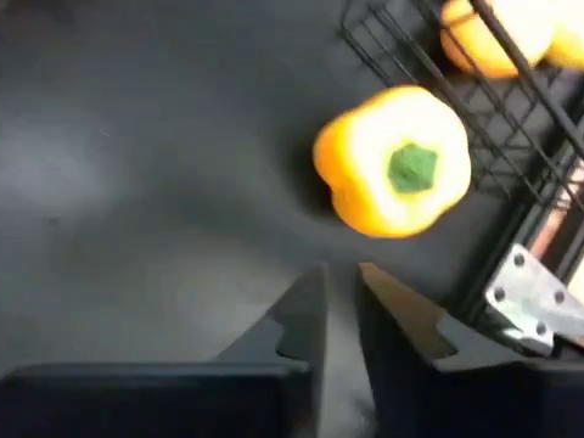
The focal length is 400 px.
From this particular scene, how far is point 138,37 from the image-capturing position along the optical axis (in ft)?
0.739

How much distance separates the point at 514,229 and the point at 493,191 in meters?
0.034

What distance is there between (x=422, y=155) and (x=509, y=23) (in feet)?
0.358

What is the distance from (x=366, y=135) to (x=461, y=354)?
0.507ft

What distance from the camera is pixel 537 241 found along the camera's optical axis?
30.2cm

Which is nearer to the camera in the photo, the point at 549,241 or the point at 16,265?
the point at 16,265

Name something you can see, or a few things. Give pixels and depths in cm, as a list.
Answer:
- yellow pepper (393, 161): 20.2 cm

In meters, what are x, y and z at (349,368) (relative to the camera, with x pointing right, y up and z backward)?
(0.041, -0.105, -0.279)

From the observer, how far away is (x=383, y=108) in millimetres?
202

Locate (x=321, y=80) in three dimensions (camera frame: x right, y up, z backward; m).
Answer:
(0.020, 0.089, -0.257)

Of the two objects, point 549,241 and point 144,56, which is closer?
point 144,56

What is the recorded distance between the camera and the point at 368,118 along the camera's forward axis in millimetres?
200

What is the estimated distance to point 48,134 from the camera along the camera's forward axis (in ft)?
0.712

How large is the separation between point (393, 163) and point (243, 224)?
0.100 metres

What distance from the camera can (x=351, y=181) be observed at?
0.679 ft

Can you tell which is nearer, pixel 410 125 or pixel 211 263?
pixel 410 125

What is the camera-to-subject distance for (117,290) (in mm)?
233

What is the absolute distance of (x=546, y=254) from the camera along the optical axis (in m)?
0.305
